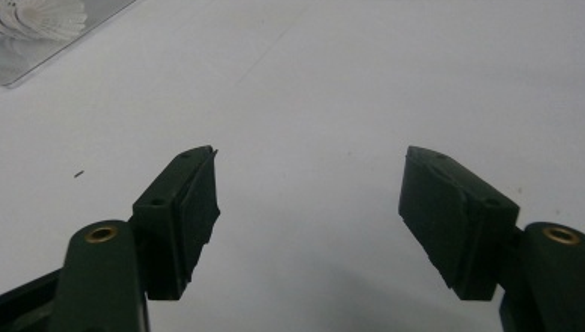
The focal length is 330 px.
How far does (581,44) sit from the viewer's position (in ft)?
0.638

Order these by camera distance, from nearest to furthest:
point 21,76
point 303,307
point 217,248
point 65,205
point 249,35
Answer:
1. point 303,307
2. point 217,248
3. point 65,205
4. point 249,35
5. point 21,76

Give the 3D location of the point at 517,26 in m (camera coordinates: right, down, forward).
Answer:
(0.148, -0.092, 0.217)

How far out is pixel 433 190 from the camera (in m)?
0.083

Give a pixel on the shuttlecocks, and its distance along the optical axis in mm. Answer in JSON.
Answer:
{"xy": [35, 11], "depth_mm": 340}

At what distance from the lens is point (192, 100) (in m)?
0.229

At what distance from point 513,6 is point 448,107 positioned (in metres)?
0.122

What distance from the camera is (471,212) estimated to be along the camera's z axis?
0.234 feet

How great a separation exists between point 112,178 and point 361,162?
0.470ft

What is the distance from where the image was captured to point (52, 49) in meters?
0.343

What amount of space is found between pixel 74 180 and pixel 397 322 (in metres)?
0.193

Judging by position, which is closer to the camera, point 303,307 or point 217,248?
point 303,307

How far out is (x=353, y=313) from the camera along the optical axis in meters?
0.120

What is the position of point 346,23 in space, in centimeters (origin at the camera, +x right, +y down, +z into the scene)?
(4.3, -11.3, 26.0)

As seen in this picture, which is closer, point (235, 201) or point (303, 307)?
point (303, 307)

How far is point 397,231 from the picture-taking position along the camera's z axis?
0.137 metres

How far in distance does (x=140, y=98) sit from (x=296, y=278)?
0.187m

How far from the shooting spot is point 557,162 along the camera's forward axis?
14.6 cm
